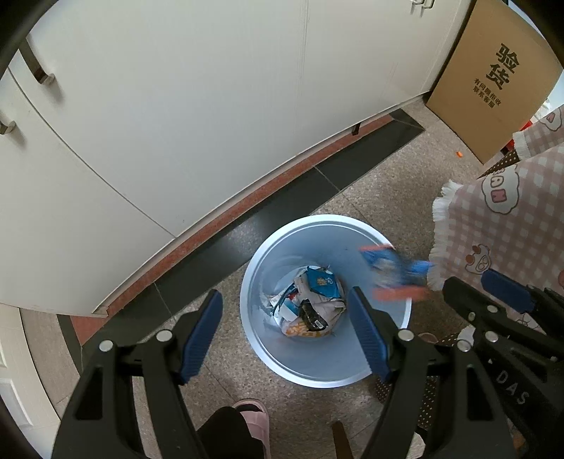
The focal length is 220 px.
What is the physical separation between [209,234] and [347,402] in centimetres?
59.9

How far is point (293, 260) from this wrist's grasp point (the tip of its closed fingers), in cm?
30.7

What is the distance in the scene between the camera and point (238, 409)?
40.3 cm

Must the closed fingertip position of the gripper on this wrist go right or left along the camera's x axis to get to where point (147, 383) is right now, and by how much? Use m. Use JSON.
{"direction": "left", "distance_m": 0.042}

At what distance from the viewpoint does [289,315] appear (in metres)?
0.474

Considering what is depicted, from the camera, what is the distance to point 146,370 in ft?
0.166

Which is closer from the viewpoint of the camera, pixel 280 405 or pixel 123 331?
pixel 280 405

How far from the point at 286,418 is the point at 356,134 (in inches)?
36.38

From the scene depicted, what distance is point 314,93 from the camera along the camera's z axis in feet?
1.266

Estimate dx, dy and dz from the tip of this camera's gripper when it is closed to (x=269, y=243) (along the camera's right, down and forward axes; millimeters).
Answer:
(-18, -24, 167)

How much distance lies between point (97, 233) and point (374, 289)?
51.8cm

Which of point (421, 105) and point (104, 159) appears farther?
point (421, 105)

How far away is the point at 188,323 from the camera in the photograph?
82mm

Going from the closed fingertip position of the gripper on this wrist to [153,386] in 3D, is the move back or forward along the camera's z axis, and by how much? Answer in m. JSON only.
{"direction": "back", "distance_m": 0.085}

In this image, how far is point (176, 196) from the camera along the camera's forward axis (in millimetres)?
384

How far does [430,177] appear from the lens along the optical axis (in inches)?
25.66

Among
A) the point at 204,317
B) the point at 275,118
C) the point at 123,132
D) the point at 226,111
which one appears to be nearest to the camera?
the point at 204,317

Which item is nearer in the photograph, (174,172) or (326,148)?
(174,172)

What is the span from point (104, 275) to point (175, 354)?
49.4 centimetres

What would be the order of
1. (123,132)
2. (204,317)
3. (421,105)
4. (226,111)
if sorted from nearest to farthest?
(204,317) < (123,132) < (226,111) < (421,105)

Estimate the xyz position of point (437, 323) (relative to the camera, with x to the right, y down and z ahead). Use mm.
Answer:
(464, 265, 491)

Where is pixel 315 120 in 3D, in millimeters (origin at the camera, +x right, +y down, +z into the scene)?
(78, -282, 478)

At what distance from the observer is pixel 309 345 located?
0.427 metres

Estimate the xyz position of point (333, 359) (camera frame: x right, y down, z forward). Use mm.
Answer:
(86, 214, 324)

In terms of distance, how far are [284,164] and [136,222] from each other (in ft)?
1.349

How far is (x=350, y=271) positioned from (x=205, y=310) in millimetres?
378

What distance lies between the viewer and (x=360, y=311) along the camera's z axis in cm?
9.5
